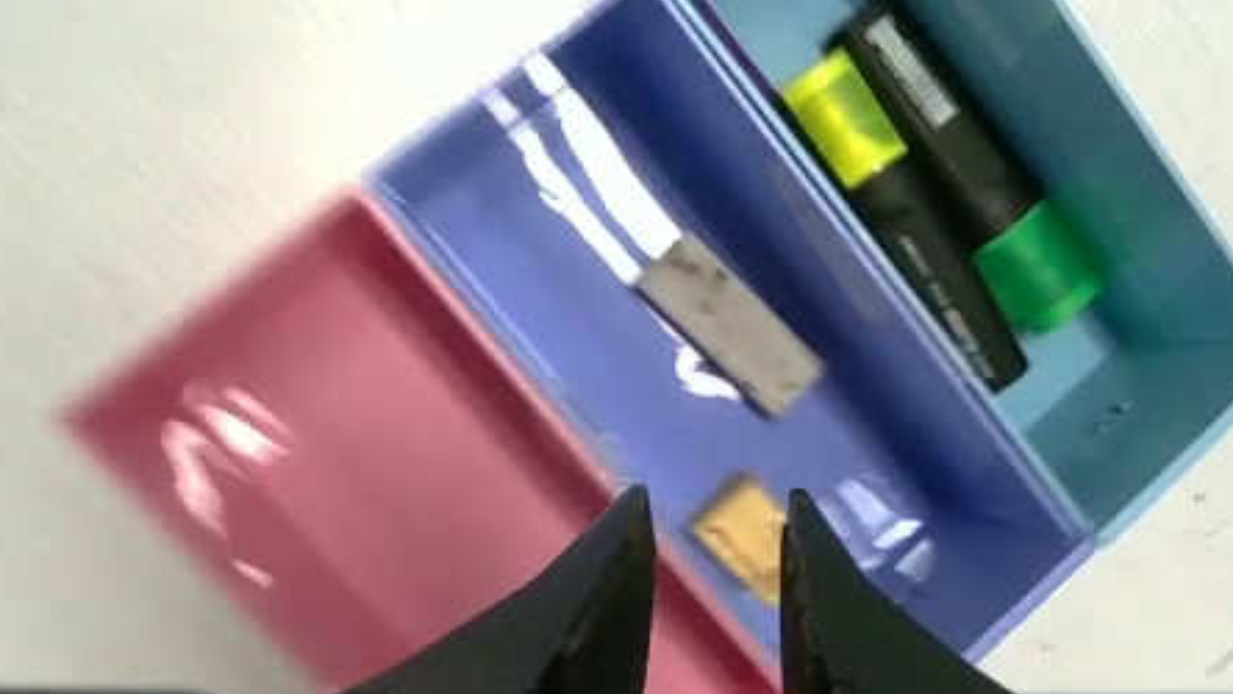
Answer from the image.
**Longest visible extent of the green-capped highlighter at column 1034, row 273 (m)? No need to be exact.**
0.10 m

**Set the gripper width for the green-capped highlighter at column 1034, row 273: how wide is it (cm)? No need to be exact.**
2 cm

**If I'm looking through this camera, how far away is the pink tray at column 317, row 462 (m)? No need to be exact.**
0.28 m

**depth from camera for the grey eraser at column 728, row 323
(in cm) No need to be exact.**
29 cm

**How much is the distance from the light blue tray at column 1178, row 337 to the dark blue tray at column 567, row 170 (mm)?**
176 mm

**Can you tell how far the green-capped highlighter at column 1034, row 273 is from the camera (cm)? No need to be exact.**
31 cm

